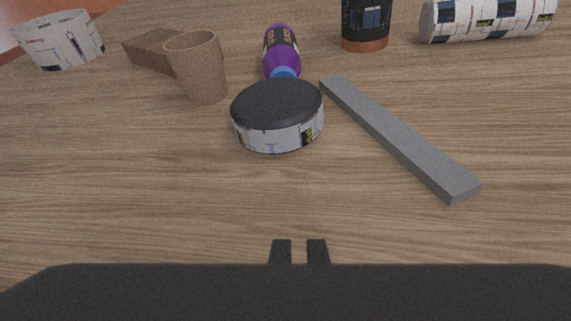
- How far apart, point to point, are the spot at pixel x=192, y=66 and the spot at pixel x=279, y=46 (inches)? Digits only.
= 4
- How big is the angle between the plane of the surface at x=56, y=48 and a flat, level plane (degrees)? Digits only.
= 88
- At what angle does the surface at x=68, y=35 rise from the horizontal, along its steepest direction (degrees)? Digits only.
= 89
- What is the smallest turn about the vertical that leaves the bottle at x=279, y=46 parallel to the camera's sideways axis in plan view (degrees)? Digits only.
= 87
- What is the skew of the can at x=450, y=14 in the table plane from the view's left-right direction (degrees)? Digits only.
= 7
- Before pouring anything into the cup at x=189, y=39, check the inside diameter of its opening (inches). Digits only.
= 2
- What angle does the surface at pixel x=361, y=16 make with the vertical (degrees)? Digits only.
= 0
